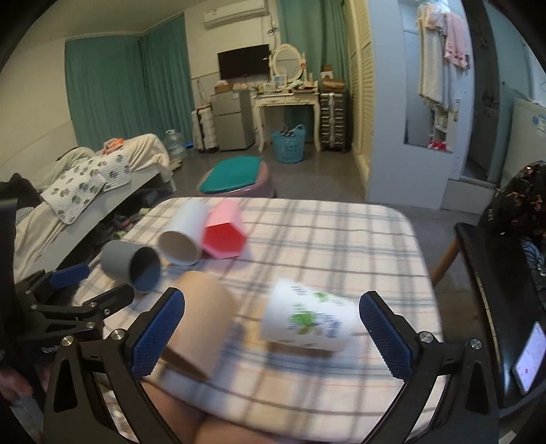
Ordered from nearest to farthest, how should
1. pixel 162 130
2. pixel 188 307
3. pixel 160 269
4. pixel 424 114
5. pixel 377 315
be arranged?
pixel 377 315 < pixel 188 307 < pixel 160 269 < pixel 424 114 < pixel 162 130

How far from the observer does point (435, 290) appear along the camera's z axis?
749mm

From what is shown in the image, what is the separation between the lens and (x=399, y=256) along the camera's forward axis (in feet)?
0.919

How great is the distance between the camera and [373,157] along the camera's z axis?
1178mm

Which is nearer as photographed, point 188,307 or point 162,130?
point 188,307

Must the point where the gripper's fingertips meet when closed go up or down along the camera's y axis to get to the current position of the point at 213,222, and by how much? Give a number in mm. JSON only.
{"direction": "up", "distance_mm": 46}

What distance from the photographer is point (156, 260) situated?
288mm

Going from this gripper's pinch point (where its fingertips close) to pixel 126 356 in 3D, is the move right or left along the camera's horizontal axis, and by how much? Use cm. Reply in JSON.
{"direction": "left", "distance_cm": 5.5}

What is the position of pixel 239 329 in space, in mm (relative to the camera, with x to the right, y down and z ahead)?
(-39, 115, 222)

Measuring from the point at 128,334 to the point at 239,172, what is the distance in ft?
2.308

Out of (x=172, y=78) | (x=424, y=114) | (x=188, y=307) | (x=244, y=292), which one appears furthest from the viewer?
(x=172, y=78)

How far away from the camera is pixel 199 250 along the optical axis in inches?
11.74

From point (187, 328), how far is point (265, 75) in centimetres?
295.9

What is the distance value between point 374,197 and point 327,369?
1.397 metres

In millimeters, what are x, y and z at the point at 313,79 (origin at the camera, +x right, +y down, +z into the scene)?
(506, -1864, 2093)

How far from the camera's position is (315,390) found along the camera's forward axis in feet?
0.511

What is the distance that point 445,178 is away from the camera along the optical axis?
106.9 centimetres

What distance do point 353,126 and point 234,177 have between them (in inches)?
78.34

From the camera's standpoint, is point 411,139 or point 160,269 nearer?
point 160,269

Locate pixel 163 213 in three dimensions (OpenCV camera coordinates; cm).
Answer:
(-26.5, -3.8, 45.9)

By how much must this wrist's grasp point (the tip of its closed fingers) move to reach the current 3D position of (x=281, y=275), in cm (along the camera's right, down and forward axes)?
(1.0, 2.6, 15.4)

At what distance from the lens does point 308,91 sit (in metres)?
1.943

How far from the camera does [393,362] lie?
0.063 metres

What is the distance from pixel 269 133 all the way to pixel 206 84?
1.290 m

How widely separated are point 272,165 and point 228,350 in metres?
2.031

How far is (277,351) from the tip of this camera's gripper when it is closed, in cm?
11.4

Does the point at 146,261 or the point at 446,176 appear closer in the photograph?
the point at 146,261
